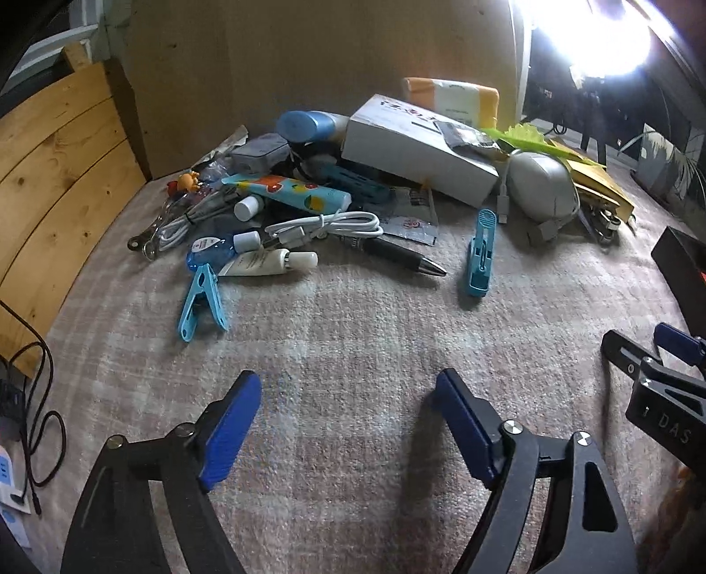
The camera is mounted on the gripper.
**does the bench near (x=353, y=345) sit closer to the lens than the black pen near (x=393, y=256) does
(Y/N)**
Y

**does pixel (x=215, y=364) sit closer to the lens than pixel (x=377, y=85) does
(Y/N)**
Y

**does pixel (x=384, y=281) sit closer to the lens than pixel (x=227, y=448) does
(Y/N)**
N

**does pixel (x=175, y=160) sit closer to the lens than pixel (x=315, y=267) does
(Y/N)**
N

